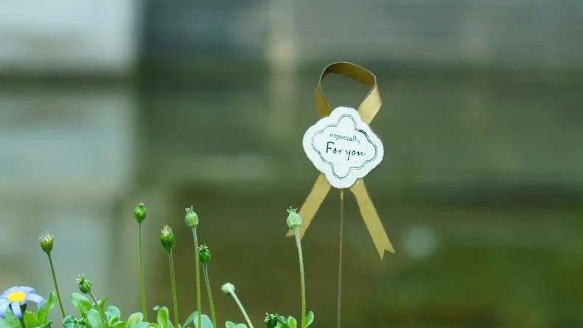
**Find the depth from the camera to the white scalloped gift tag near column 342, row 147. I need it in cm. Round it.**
The white scalloped gift tag near column 342, row 147 sits about 104 cm away.

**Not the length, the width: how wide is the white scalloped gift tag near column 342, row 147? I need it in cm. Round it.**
4 cm wide.

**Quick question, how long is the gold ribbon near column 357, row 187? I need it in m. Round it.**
Somewhere around 0.11 m.

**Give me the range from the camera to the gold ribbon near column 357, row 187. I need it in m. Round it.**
That's 1.05 m.

